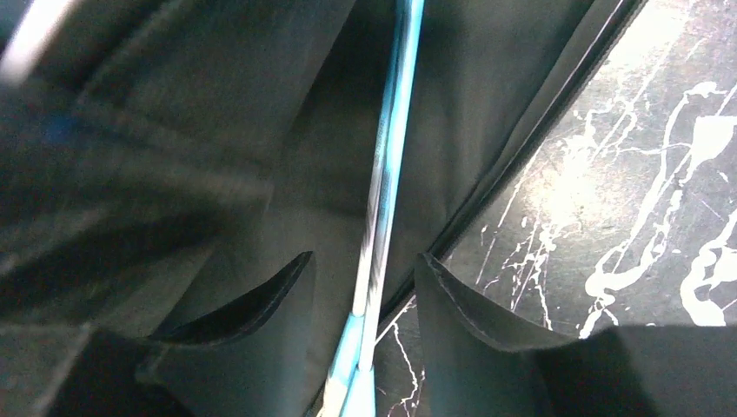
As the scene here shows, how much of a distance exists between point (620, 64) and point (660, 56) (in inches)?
0.52

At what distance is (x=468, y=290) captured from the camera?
0.338 ft

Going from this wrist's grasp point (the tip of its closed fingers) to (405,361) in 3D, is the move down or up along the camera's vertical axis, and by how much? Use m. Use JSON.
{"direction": "down", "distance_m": 0.073}

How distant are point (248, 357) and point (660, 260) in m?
0.189

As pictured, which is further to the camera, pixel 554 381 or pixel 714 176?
pixel 714 176

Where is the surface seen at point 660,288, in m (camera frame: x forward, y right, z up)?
(0.177, 0.140, -0.037)

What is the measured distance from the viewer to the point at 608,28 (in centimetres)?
14.4

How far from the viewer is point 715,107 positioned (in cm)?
14.5

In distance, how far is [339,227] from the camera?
19.9 centimetres

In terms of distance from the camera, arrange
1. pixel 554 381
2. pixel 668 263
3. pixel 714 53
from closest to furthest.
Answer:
1. pixel 554 381
2. pixel 714 53
3. pixel 668 263

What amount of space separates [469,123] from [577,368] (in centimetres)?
14.4

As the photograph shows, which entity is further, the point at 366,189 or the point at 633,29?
the point at 366,189

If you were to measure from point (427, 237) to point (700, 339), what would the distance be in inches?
6.42

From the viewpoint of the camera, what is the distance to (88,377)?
0.034m

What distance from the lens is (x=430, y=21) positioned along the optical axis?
157 mm

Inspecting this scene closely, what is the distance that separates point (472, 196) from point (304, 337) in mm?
106

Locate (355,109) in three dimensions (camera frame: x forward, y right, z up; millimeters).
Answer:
(175, -6, 48)

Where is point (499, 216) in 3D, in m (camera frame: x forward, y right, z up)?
(0.183, 0.063, -0.002)

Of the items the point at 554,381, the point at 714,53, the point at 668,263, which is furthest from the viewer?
the point at 668,263

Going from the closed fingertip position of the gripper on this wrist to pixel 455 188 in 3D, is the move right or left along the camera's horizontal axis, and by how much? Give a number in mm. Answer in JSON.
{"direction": "right", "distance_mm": 44}

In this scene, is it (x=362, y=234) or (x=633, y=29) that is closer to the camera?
(x=633, y=29)

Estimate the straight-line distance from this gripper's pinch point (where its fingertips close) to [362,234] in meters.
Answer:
0.051

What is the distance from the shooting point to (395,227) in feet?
0.650

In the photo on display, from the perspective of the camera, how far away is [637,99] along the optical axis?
0.494ft

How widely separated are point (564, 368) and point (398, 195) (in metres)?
0.152

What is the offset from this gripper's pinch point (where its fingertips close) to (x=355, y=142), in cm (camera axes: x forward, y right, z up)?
(3.2, -0.5, 5.4)

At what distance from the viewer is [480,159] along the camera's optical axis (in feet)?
0.572
